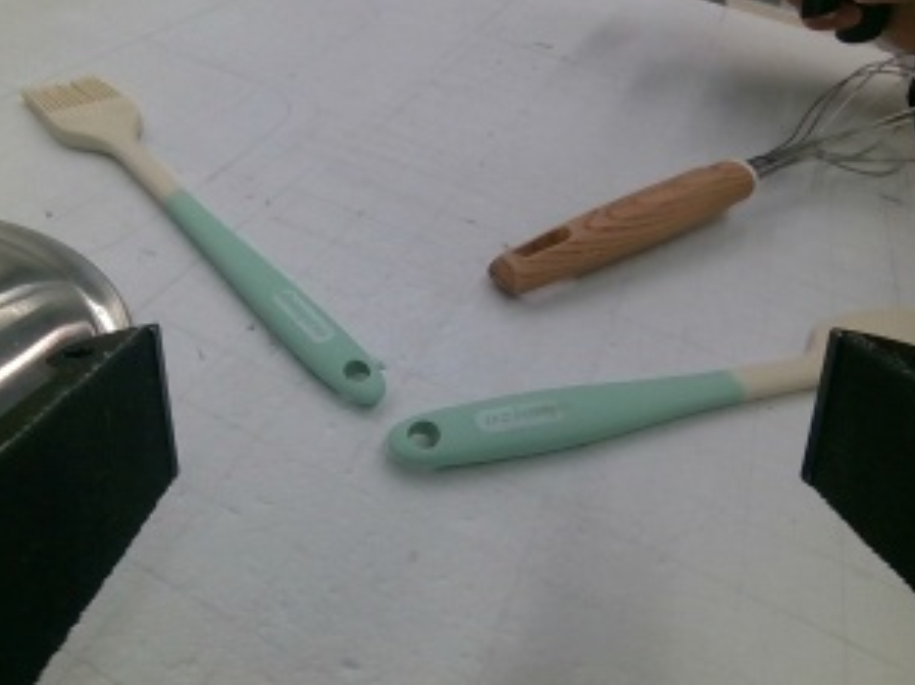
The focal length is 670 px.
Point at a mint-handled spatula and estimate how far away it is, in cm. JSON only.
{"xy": [87, 111], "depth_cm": 25.7}
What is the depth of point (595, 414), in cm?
18.2
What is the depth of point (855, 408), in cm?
8.4
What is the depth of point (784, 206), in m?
0.291
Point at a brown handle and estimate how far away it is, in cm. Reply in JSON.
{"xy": [677, 203], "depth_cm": 24.3}
